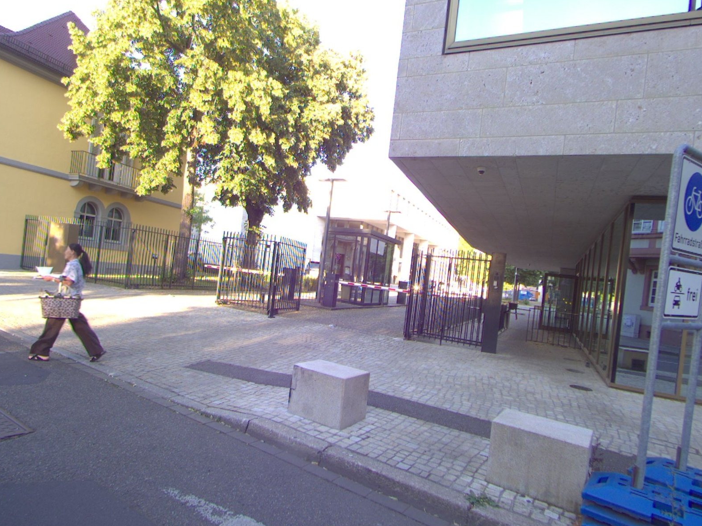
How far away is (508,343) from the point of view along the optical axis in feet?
39.5

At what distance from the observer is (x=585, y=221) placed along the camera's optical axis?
967 cm

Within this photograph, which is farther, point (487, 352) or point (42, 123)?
point (42, 123)

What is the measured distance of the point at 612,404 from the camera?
6.07 m

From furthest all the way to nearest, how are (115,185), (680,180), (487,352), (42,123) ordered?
(115,185) → (42,123) → (487,352) → (680,180)

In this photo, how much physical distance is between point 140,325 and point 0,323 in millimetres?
2312

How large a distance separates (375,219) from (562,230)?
43.4 m

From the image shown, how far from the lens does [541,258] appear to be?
2010 centimetres

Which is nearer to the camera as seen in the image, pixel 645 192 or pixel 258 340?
pixel 645 192

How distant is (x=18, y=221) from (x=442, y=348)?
674 inches

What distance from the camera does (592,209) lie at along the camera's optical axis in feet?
27.6

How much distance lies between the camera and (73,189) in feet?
61.5

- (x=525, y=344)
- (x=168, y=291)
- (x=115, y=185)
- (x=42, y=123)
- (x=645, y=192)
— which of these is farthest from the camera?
(x=115, y=185)

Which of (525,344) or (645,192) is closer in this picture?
(645,192)

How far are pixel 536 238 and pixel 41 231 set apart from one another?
18816 mm

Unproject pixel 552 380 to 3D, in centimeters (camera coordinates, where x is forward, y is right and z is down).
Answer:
(717, 324, 183)

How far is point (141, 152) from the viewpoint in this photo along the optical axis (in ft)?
57.0

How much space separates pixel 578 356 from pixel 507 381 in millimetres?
4769

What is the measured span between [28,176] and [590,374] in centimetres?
2009

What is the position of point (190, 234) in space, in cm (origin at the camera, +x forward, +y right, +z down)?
(1803, -669, -112)

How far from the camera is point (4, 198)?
16.3 metres

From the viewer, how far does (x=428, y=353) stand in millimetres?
8800

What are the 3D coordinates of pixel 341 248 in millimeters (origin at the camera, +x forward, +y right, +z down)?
(41624, -919, -1318)
